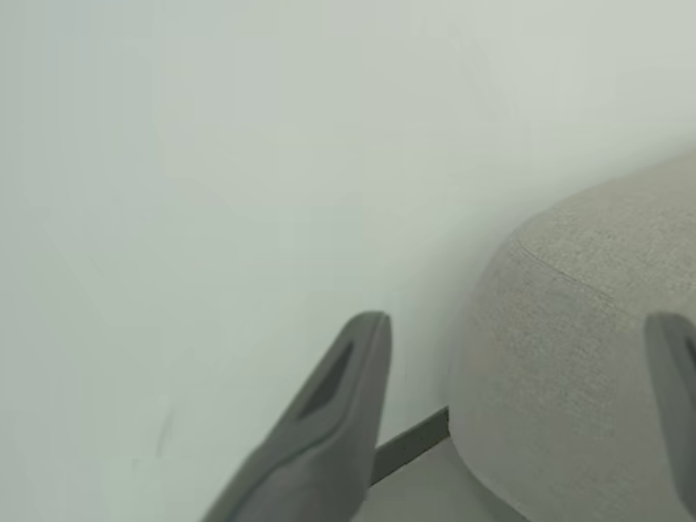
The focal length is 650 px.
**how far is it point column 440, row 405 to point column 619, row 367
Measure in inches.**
13.6

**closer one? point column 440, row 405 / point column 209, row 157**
point column 209, row 157

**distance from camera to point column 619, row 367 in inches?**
15.8

